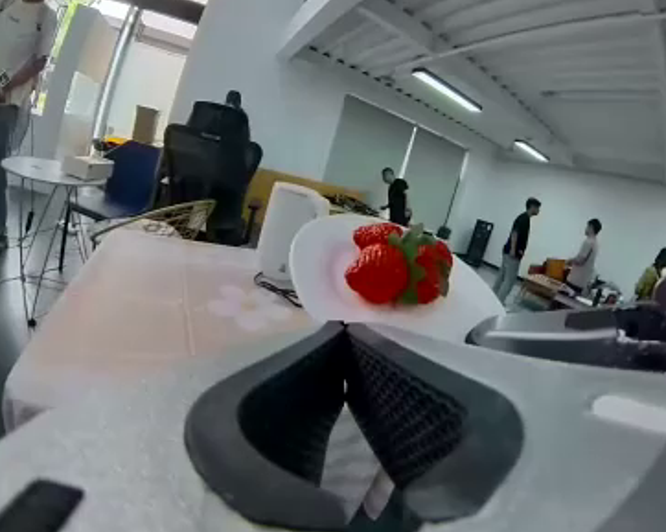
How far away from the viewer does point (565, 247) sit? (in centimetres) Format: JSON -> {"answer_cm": 470}
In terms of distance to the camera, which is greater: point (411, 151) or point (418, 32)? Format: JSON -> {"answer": "point (411, 151)"}
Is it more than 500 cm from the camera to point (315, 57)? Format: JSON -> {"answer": false}
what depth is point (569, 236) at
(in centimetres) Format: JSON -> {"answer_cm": 462}
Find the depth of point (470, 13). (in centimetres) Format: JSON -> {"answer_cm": 159}
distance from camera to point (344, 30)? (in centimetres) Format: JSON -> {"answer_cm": 252}
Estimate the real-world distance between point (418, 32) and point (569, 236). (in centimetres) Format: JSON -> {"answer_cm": 513}
